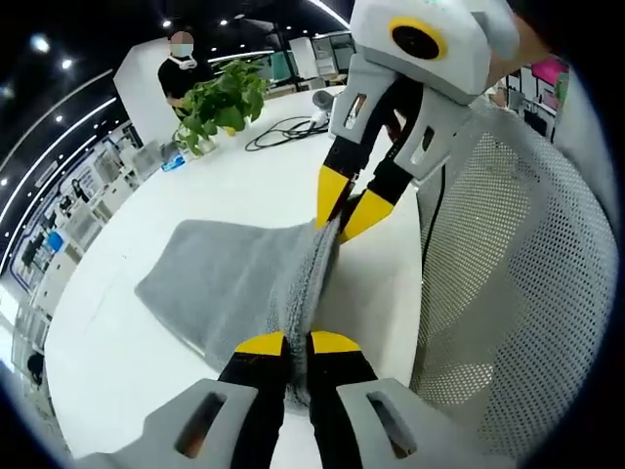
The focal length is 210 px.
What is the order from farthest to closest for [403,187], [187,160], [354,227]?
[187,160] > [354,227] > [403,187]

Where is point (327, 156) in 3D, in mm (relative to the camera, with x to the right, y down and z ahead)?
(14, -54, 130)

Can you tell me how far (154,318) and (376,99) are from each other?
14.57 inches

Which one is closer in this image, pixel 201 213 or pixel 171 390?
pixel 171 390

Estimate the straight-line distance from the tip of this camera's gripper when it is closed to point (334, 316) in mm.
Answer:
80

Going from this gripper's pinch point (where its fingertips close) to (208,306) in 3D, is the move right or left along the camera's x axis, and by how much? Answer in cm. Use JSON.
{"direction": "left", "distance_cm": 11.9}

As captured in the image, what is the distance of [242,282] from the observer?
0.785ft

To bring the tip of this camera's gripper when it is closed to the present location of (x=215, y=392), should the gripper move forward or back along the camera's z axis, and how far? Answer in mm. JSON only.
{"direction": "back", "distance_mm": 76}

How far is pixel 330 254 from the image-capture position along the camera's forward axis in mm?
140

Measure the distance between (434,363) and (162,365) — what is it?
309mm

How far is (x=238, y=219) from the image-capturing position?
1.121 ft

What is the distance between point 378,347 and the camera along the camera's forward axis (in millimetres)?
161

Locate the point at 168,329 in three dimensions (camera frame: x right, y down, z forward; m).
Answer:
(-0.189, 0.125, 0.216)

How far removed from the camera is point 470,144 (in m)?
0.175

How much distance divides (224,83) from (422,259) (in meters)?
0.689

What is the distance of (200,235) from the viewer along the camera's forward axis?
0.319 meters

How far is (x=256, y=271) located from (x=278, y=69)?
1.859 m

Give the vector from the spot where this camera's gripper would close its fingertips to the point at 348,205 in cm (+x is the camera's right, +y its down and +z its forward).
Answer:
(3.2, -7.4, 2.3)

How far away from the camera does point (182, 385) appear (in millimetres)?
160

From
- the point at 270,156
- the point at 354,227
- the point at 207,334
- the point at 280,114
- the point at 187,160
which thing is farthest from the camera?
the point at 280,114

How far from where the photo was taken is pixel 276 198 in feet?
1.164

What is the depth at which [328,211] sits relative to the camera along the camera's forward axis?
14.3 cm

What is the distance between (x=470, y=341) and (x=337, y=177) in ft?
0.585

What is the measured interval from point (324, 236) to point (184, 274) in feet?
0.802

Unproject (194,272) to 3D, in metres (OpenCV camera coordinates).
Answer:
(-0.165, 0.050, 0.271)

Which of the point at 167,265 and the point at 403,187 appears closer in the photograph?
the point at 403,187

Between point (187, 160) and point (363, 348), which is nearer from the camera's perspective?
point (363, 348)
